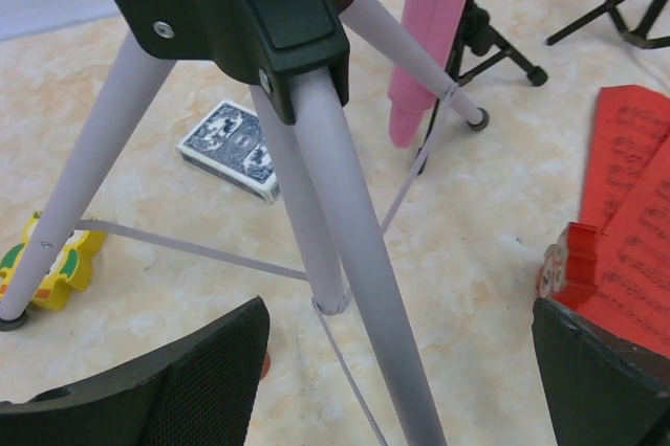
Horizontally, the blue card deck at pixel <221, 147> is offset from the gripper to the left.
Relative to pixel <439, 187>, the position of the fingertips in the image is lower.
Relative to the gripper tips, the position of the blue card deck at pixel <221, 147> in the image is higher.
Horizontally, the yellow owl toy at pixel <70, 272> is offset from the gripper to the left.
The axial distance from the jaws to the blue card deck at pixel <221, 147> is 22.1 cm.
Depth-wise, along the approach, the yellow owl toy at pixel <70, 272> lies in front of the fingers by 10.8 cm.
